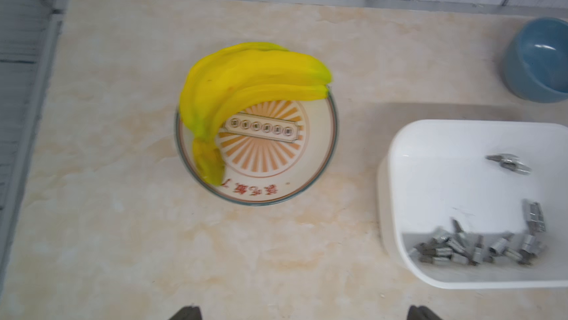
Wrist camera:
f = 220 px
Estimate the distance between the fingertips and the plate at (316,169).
19.1 cm away.
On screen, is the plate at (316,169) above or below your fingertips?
In the photo, the plate at (316,169) is above the fingertips.
